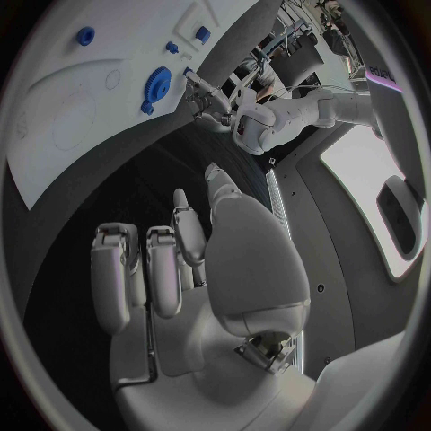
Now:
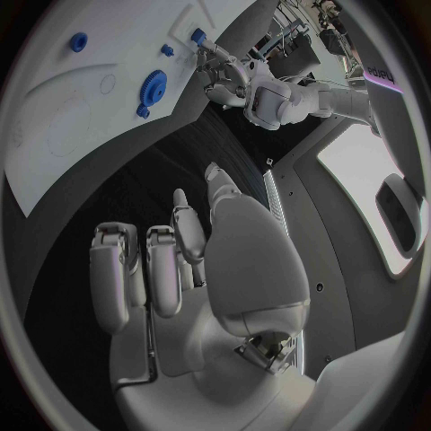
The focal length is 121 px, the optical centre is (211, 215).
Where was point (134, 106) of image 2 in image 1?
[138, 102]
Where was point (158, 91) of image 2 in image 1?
[162, 87]
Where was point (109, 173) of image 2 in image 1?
[113, 169]
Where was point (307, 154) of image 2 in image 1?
[310, 154]
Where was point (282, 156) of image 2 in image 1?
[285, 156]
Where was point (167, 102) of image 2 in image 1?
[171, 99]
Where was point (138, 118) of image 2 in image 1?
[142, 114]
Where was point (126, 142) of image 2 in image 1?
[129, 138]
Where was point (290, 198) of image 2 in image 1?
[292, 198]
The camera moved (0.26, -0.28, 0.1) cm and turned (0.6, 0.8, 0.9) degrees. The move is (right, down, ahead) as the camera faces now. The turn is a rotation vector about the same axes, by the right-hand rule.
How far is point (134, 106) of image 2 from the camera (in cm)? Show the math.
Match in image 1: (138, 102)
Lens distortion: too large to triangulate
Estimated depth ≈ 16.0 cm
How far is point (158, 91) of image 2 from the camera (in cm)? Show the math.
Match in image 1: (162, 87)
Lens distortion: too large to triangulate
Estimated depth ≈ 16.2 cm
